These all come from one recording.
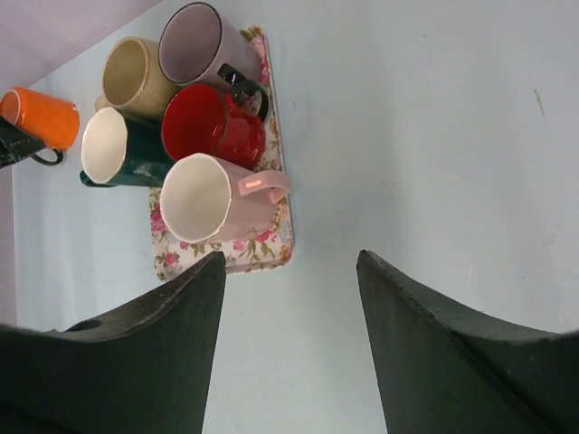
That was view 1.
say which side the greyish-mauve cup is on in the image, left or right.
left
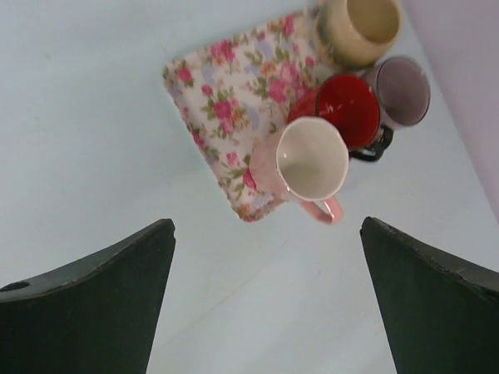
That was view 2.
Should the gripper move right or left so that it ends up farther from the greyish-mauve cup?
left
